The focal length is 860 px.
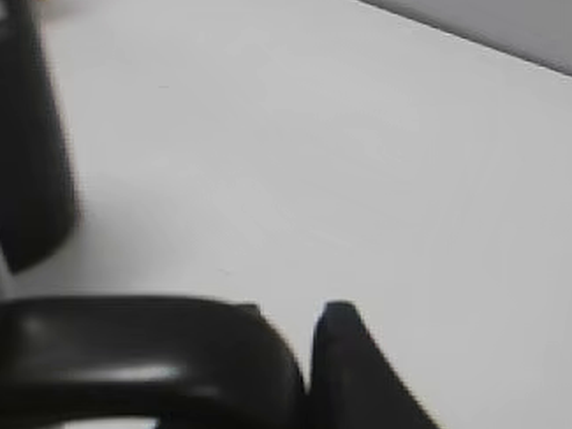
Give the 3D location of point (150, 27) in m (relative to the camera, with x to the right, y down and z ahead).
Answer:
(-0.061, -0.084, 0.388)

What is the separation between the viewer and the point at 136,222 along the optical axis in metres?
0.28

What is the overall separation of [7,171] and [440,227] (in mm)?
132

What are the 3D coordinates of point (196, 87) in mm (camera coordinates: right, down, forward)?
(-36, -51, 345)

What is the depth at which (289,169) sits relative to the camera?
299mm

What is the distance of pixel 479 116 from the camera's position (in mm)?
325

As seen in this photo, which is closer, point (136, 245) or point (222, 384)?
point (222, 384)

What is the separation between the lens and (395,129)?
0.32 m

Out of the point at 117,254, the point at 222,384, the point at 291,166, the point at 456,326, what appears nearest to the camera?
the point at 222,384

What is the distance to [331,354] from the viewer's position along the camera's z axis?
102 millimetres

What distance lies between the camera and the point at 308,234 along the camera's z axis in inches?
10.70

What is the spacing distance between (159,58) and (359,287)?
160mm

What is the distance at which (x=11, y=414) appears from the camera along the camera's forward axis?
0.08m

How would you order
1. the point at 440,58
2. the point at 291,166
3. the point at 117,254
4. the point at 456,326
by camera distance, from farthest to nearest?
the point at 440,58
the point at 291,166
the point at 117,254
the point at 456,326

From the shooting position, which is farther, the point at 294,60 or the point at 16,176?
the point at 294,60

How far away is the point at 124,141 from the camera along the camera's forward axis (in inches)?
12.39

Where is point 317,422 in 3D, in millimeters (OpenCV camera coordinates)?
(4, 24, 99)

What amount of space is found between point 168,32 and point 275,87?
0.07 meters

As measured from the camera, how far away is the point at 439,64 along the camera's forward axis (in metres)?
0.36

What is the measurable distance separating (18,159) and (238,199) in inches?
2.88

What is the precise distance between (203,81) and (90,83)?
0.04m

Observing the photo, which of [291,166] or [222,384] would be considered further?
[291,166]
